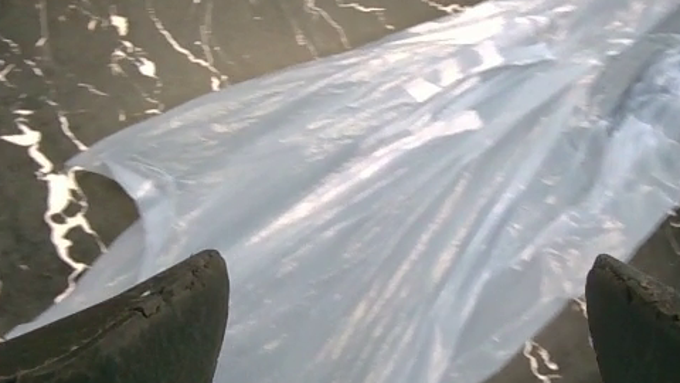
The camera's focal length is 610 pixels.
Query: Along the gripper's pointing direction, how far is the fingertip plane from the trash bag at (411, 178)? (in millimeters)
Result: 107
